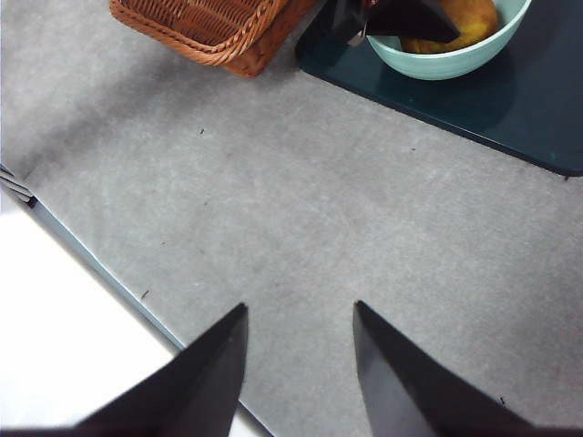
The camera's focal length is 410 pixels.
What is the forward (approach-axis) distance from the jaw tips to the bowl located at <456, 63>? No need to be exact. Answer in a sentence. Only counting the approach direction, the bowl located at <456, 63> is forward of the fingertip plane by 20 centimeters.
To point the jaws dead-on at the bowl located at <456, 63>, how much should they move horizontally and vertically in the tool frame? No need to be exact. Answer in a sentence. To center the bowl located at <456, 63> on the tool axis, the gripper moves 11 centimeters right and 7 centimeters up.
